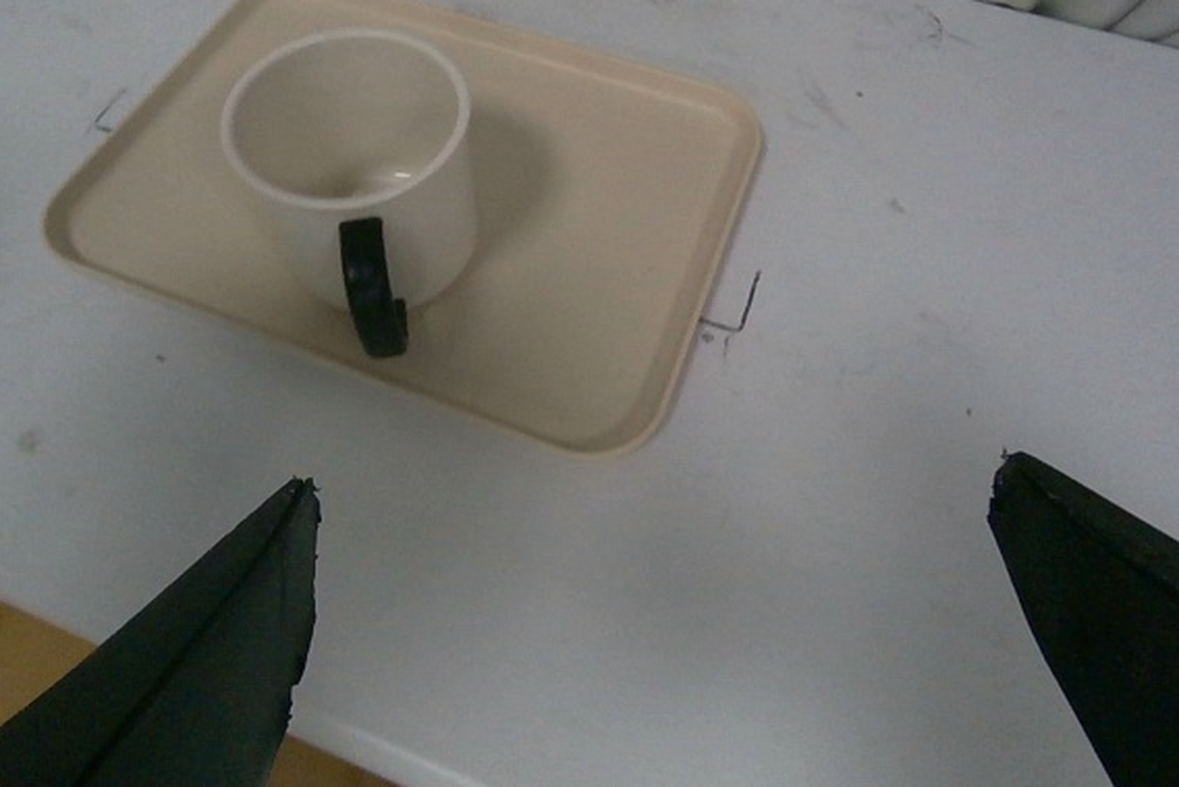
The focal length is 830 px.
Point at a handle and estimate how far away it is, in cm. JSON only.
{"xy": [376, 314], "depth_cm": 29.8}
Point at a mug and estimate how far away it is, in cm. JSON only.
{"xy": [343, 127], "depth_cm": 37.8}
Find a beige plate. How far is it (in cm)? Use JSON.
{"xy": [611, 165], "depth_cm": 41.9}
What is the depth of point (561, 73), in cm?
45.4
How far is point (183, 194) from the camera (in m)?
0.405
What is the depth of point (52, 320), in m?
0.367
